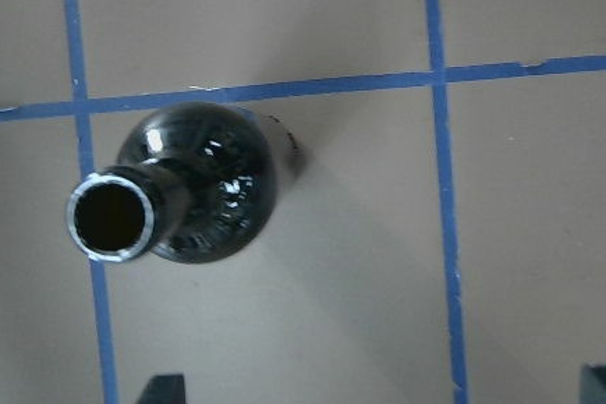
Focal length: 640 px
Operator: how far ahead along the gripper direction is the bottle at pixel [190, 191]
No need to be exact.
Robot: about 0.07 metres
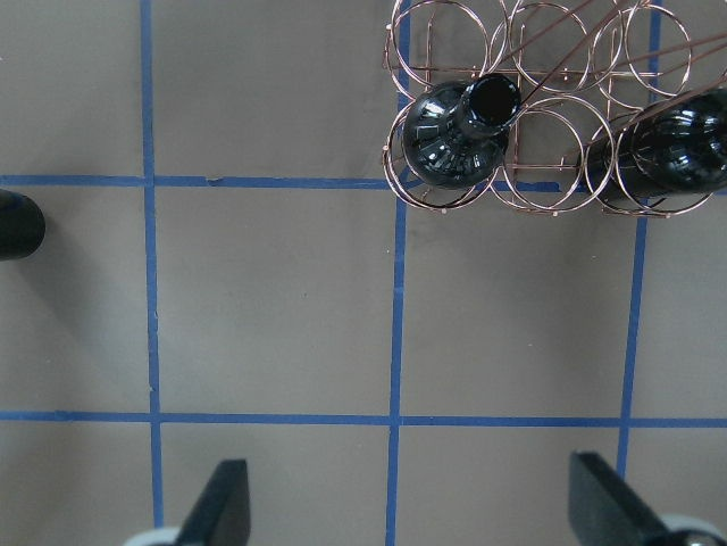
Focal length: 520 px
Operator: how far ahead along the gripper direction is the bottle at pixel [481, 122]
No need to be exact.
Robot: about 0.11 metres
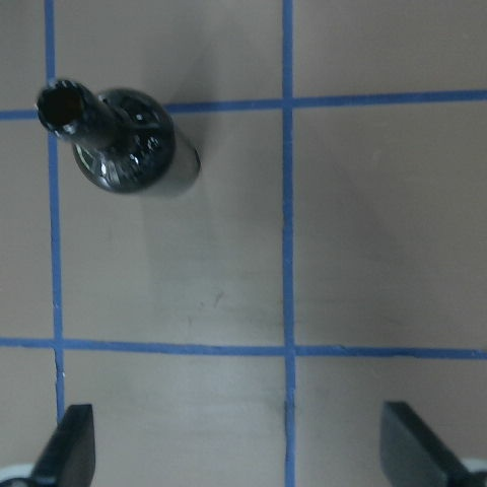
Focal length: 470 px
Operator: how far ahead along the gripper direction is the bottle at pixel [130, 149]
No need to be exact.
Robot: about 0.14 metres
